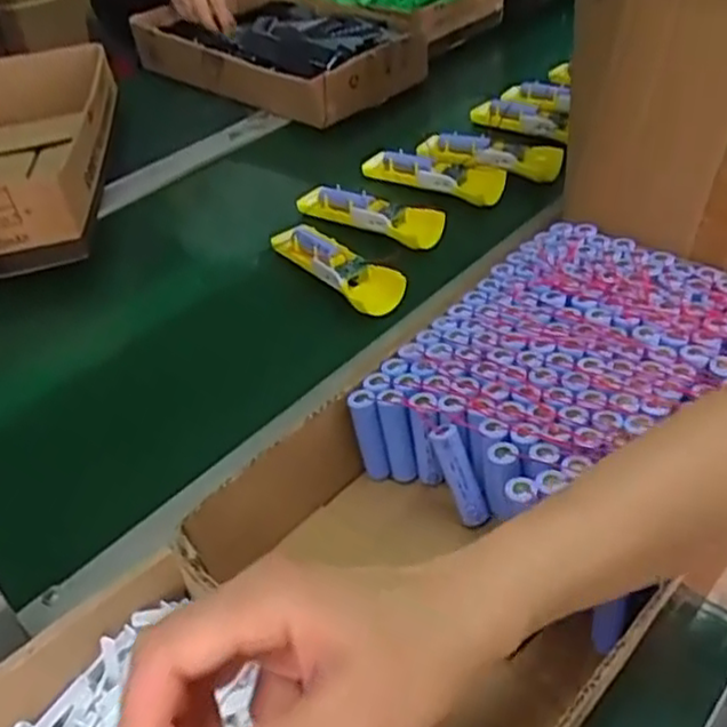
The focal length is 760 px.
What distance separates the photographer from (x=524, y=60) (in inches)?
42.04

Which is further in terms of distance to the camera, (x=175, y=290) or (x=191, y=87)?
(x=191, y=87)

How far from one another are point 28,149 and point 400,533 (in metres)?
0.68

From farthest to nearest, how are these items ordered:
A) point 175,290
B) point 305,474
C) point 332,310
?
point 175,290 > point 332,310 > point 305,474

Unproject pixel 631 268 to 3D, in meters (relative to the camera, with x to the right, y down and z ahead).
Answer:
(0.198, -0.070, 0.562)

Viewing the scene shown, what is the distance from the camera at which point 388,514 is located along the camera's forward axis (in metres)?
0.51

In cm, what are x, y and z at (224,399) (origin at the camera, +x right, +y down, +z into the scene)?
(-13.5, 3.5, 74.4)

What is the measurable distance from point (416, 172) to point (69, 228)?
35.0 cm

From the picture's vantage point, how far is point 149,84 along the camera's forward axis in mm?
1010

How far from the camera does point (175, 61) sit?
3.349 feet

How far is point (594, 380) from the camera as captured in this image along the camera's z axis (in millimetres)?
487

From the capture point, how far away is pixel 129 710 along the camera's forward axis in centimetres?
24.1

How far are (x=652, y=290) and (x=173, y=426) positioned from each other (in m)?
0.46

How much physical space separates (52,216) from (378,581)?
0.56 m

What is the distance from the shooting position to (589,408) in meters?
0.47

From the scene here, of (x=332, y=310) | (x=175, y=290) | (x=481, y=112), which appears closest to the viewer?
(x=332, y=310)

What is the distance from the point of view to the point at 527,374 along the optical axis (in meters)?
0.49

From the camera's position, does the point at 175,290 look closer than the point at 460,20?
Yes

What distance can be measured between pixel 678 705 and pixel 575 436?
153mm

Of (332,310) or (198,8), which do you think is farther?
(198,8)

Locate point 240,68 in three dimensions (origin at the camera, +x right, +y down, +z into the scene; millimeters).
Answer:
(-151, -362, 935)

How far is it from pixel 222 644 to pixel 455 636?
8.3cm

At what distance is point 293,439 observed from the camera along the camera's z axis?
1.547 ft
